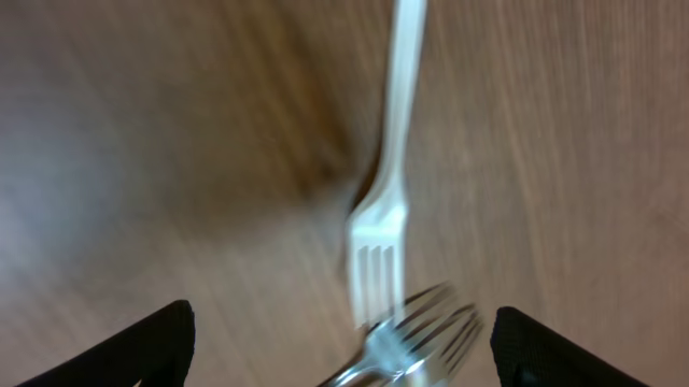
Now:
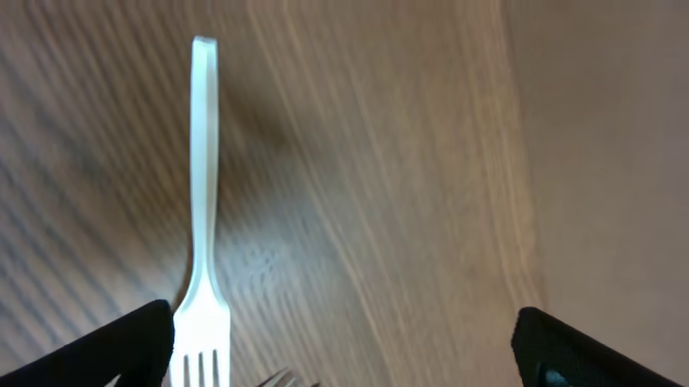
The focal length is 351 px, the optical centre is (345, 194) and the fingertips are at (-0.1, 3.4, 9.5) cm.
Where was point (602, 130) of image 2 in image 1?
out of view
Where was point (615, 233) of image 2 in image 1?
out of view
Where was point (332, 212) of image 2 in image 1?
[521, 125]
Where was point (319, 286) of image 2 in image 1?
[493, 204]
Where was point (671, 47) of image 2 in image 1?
out of view
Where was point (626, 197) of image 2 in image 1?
out of view
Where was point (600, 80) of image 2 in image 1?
out of view
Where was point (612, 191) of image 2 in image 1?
out of view
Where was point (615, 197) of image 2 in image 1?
out of view
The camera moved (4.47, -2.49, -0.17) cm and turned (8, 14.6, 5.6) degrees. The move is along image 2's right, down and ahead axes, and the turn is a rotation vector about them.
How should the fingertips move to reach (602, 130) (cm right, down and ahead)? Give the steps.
Match in image 1: out of view, so can't triangulate
Depth ≈ 21.1 cm
Right of the camera ≈ 15.7 cm
Down from the camera ≈ -3.9 cm
From the fingertips = (right, down, depth) - fingertips = (15.7, -3.9, 21.1) - (-0.1, 3.4, 9.5) = (15.8, -7.3, 11.6) cm
Would the fingertips close on that exact spot? no
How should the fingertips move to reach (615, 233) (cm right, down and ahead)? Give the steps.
Match in image 1: out of view, so can't triangulate
Depth ≈ 23.1 cm
Right of the camera ≈ 18.0 cm
Down from the camera ≈ 2.6 cm
From the fingertips = (right, down, depth) - fingertips = (18.0, 2.6, 23.1) - (-0.1, 3.4, 9.5) = (18.1, -0.8, 13.6) cm
Would the fingertips close on that exact spot? no
